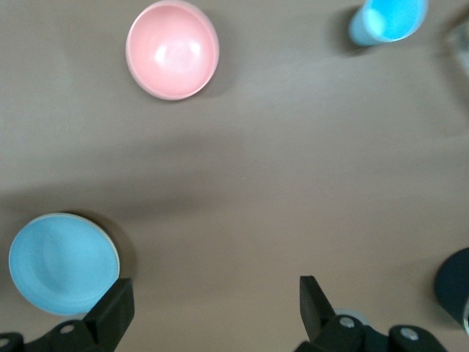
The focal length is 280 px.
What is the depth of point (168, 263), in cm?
55.8
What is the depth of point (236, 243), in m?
0.546
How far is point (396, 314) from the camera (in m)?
0.580
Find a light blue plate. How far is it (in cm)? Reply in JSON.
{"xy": [64, 259], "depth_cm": 53.7}
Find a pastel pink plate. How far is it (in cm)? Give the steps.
Pixel: (171, 48)
Endpoints: (126, 49), (218, 49)
Size in pixels = 218 - 126 = 92 px
Actual size ~ 13.6 cm
Distance = focal length * actual size / size in pixels = 280 * 13.6 / 92 = 41.4 cm
